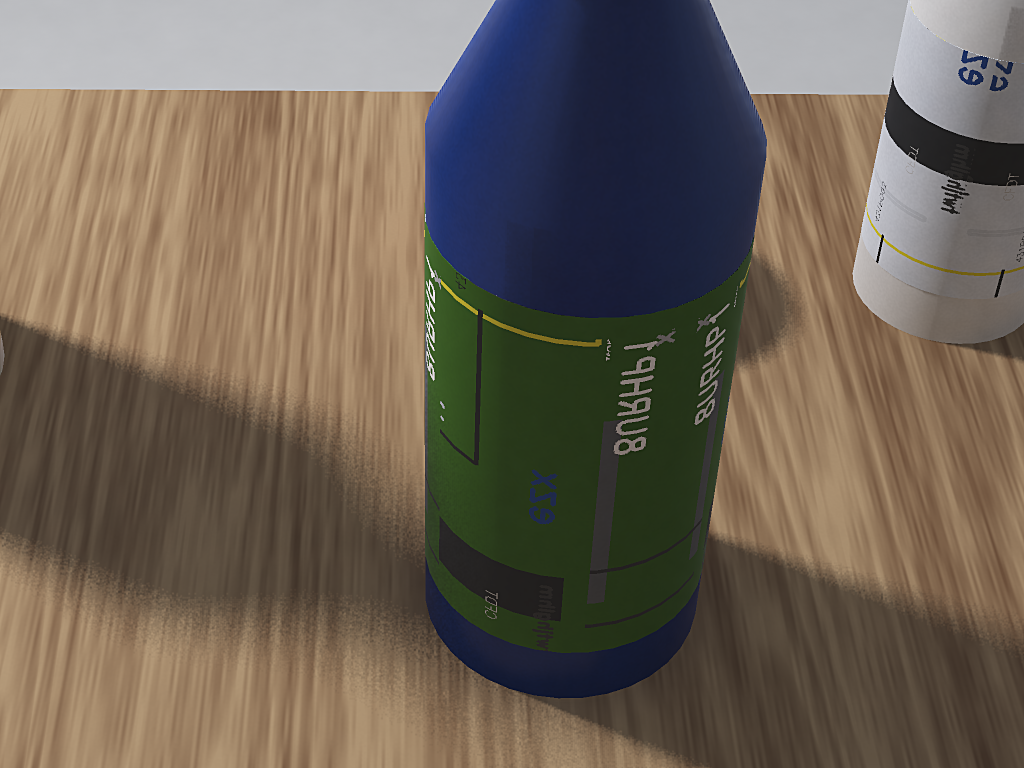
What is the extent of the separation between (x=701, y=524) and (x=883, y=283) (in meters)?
0.13

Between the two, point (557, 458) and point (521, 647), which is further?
point (521, 647)

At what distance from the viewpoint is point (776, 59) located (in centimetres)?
197.5

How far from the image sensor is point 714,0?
6.771 ft

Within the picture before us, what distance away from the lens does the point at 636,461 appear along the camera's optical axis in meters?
0.33

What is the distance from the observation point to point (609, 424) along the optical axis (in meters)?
0.32

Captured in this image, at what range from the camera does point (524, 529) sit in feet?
1.12

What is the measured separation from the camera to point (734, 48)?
1.99 meters

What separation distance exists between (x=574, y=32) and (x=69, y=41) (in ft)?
5.81

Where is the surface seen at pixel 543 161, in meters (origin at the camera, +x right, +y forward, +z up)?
(0.005, 0.291, 0.036)

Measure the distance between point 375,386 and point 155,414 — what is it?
0.176 ft

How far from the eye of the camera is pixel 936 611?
39.5 cm

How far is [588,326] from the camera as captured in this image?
0.30 metres

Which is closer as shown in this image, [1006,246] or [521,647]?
[521,647]

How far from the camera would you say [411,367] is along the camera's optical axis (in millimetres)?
449

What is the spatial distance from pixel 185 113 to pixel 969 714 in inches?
11.27

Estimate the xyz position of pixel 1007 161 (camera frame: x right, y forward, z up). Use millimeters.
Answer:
(117, 424, 52)

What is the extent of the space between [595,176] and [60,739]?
0.543ft

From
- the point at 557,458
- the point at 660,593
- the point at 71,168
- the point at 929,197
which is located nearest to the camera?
the point at 557,458

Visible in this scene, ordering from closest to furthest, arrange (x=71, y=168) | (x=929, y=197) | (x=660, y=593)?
(x=660, y=593), (x=929, y=197), (x=71, y=168)

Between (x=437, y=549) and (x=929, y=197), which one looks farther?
(x=929, y=197)

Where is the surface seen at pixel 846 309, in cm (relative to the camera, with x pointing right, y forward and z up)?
(8.8, 47.1, 2.0)

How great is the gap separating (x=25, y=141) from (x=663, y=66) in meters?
0.28
